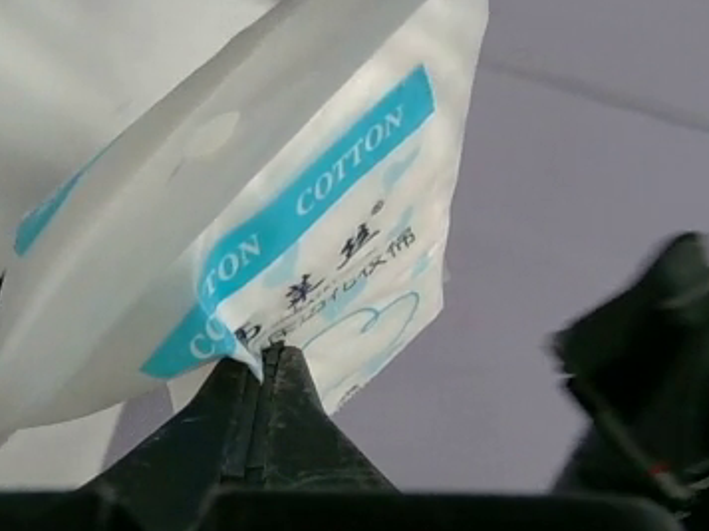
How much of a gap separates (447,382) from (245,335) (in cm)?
50.7

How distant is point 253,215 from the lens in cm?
12.9

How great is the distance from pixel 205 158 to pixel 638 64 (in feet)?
1.95

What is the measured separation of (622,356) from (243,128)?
0.22m

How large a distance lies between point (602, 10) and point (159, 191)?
610 millimetres

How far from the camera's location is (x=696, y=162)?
628mm

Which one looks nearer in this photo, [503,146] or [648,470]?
[648,470]

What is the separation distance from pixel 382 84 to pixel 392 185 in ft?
0.07

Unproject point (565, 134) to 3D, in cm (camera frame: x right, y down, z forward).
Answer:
(16.9, -10.5, 64.3)

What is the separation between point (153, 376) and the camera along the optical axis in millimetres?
131

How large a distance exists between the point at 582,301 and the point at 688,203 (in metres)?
0.11

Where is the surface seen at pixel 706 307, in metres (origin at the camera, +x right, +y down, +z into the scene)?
(0.113, 0.014, 0.260)

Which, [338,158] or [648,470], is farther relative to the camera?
[648,470]

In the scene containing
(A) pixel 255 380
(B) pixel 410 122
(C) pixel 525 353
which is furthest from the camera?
(C) pixel 525 353

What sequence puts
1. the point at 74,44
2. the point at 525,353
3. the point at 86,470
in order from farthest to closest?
the point at 525,353
the point at 86,470
the point at 74,44

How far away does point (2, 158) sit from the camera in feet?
1.17

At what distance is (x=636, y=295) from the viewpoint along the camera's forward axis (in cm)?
28.0

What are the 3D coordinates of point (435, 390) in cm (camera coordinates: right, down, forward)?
(6.5, 10.1, 63.2)

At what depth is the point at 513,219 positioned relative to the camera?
640mm

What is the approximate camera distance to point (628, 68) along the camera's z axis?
64.2cm

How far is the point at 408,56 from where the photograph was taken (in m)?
0.14

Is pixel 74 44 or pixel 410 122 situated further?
pixel 74 44

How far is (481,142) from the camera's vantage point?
650 mm
